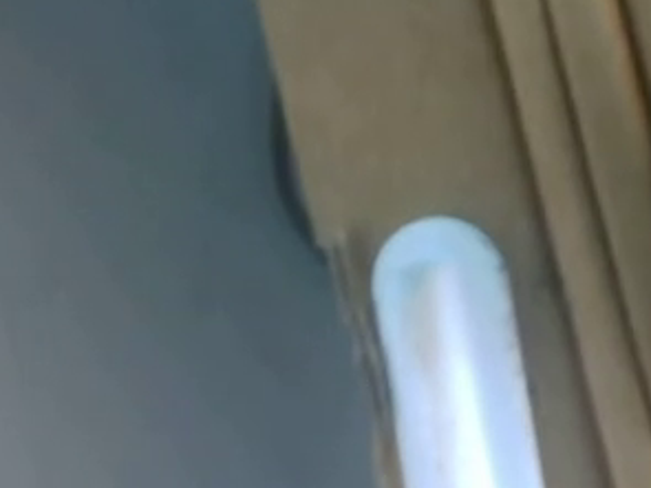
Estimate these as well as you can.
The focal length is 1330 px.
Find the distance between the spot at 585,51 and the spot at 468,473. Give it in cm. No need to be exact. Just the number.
4
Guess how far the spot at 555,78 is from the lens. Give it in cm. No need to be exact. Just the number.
13
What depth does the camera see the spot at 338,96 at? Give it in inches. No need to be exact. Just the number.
5
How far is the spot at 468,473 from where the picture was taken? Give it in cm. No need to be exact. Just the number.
13
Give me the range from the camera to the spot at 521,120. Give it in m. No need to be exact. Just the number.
0.13
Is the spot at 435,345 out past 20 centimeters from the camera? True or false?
False.
